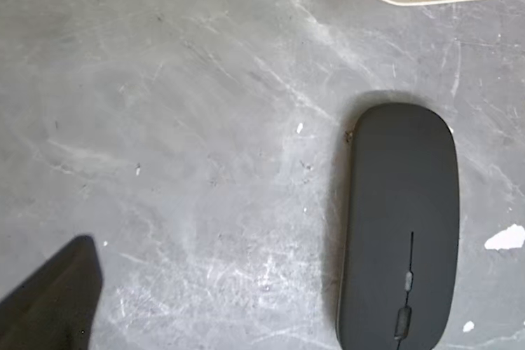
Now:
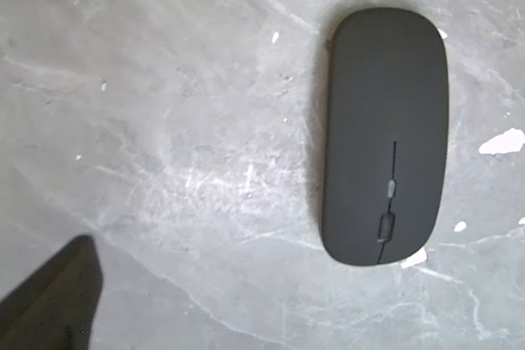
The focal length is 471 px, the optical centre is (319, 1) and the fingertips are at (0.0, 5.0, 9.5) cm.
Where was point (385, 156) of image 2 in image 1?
[403, 246]
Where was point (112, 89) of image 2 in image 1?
[145, 174]
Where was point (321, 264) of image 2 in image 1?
out of view
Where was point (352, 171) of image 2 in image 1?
[371, 262]
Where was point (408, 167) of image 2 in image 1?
[425, 259]
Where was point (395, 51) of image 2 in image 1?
[412, 143]
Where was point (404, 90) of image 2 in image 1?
[422, 181]
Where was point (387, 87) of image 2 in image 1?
[406, 177]
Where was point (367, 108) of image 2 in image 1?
[386, 198]
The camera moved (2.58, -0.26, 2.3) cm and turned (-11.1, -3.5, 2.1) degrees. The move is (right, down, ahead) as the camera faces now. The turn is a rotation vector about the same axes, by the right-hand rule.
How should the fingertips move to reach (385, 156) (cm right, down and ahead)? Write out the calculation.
Same point in image 1: (403, 246)
Lens distortion: small
Corrected for the turn = (403, 246) rotated by (11.1, 3.5, -2.1) degrees = (432, 138)
Parallax in x = 432 - 385 = 47 px
Pixels from centre = 432 - 319 = 113 px
Depth = (focal length * move right - pixels from centre * move ahead) / parallax = (471 * 2.58 - 113 * 2.3) / 47 = (1215.18 - 259.9) / 47 = 955.28 / 47 = 20.3 cm
Right of the camera ~ 2.9 cm
Down from the camera ~ 6.3 cm
From the fingertips = (right, down, depth) - fingertips = (2.9, 6.3, 20.3) - (0.0, 5.0, 9.5) = (2.9, 1.3, 10.8) cm
Is that point where the fingertips would close? no
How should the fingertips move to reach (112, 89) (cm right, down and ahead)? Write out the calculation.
Same point in image 1: (145, 174)
Lens distortion: small
Corrected for the turn = (145, 174) rotated by (11.1, 3.5, -2.1) degrees = (189, 79)
Parallax in x = 189 - 112 = 77 px
Pixels from centre = 189 - 319 = -130 px
Depth = (focal length * move right - pixels from centre * move ahead) / parallax = (471 * 2.58 - (-130) * 2.3) / 77 = (1215.18 - (-299)) / 77 = 1514.18 / 77 = 19.7 cm
Right of the camera ~ -8.7 cm
Down from the camera ~ 3.5 cm
From the fingertips = (right, down, depth) - fingertips = (-8.7, 3.5, 19.7) - (0.0, 5.0, 9.5) = (-8.7, -1.5, 10.2) cm
Is that point where the fingertips would close? no
